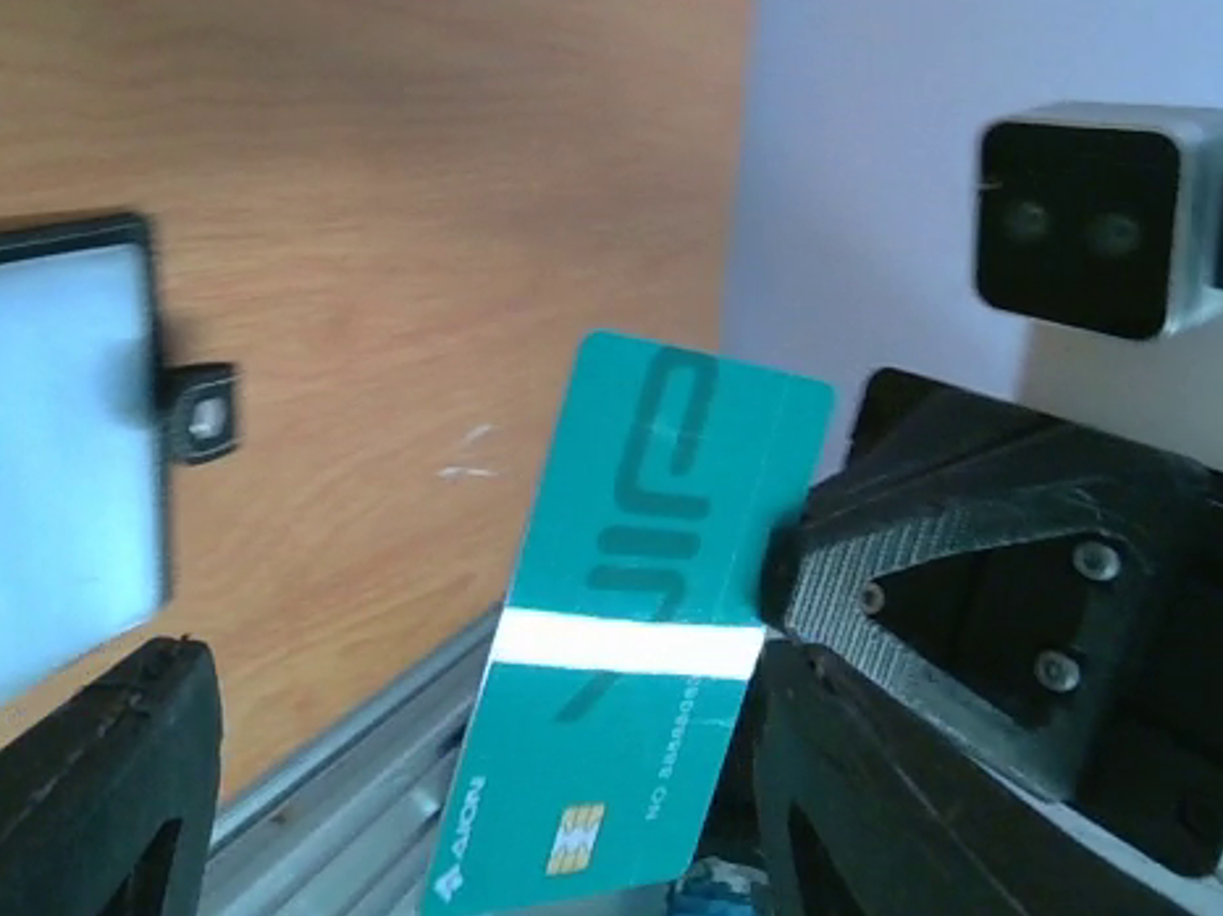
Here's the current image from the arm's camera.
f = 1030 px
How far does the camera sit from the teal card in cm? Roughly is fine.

around 14 centimetres

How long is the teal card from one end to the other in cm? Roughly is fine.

around 8 centimetres

